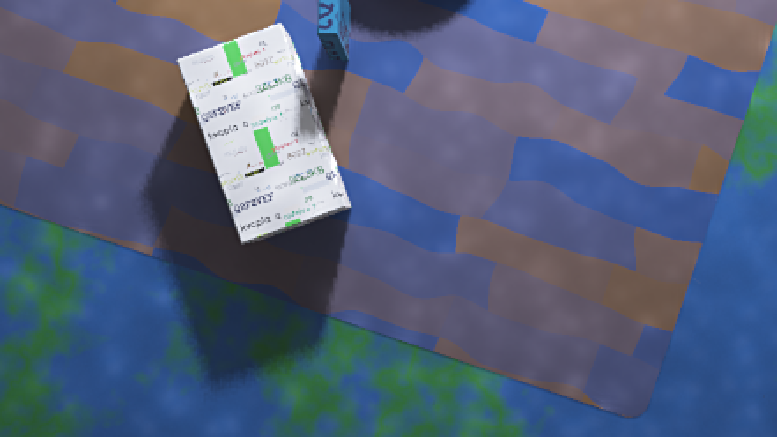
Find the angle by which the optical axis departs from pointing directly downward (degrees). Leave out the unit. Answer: 2
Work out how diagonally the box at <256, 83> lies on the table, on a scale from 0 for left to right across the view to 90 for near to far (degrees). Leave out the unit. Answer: 70
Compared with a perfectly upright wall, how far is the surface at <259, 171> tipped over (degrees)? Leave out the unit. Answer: 90
